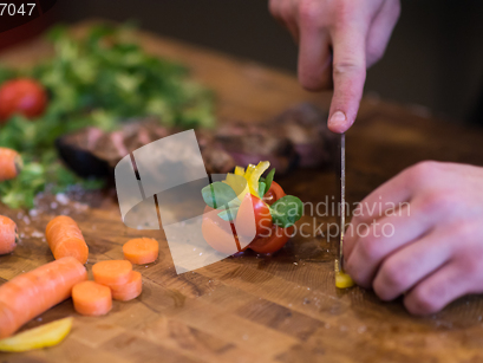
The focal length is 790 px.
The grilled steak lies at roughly 53.2 centimetres from the camera.
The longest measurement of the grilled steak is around 18.6 centimetres.
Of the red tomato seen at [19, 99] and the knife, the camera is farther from the red tomato.
